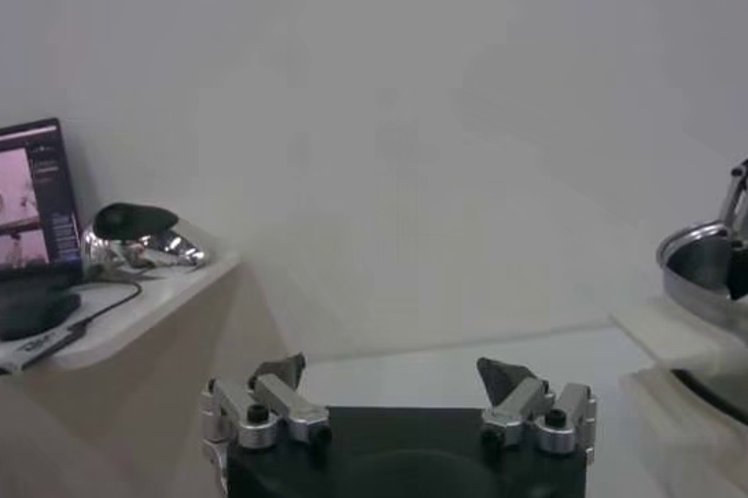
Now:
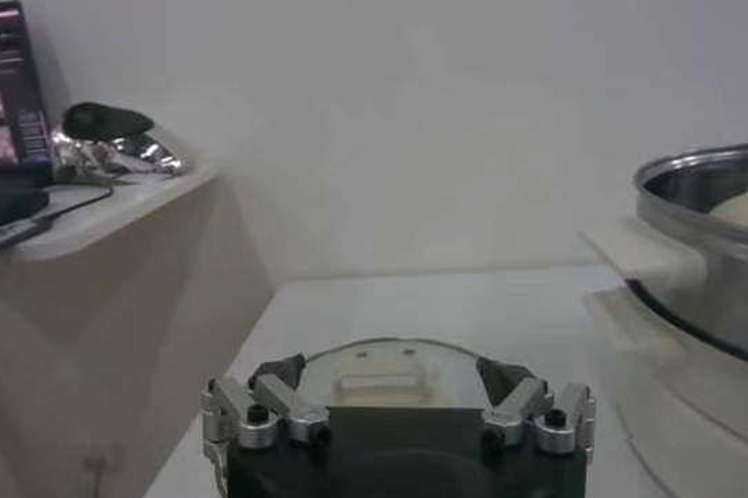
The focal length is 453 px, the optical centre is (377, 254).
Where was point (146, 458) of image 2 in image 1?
out of view
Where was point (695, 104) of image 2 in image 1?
[702, 165]
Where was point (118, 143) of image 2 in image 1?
[145, 240]
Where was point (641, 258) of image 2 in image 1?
[680, 346]
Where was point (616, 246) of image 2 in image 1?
[650, 331]
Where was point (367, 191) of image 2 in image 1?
[386, 269]
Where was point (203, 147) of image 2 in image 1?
[225, 236]
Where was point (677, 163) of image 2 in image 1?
[696, 234]
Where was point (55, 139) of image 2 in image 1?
[86, 238]
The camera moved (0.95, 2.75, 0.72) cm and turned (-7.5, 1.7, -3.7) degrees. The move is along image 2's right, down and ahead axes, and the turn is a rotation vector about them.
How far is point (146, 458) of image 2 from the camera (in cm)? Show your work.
In image 1: out of view, so can't triangulate
Estimated depth ≈ 96.7 cm
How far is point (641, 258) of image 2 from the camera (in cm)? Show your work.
In image 1: (680, 346)
Lens distortion: small
Corrected for the turn = (680, 346) rotated by (7.5, -1.7, 3.7) degrees = (651, 302)
Shift in y = 302 − 258 = 44 px
Pixels from centre = 302 − 254 = 48 px
Depth = (focal length × move down − pixels from centre × move ahead) ÷ shift = (453 × 2.75 − 48 × 0.72) ÷ 44 = (1245.75 − 34.56) ÷ 44 = 1211.19 ÷ 44 = 27.5 cm
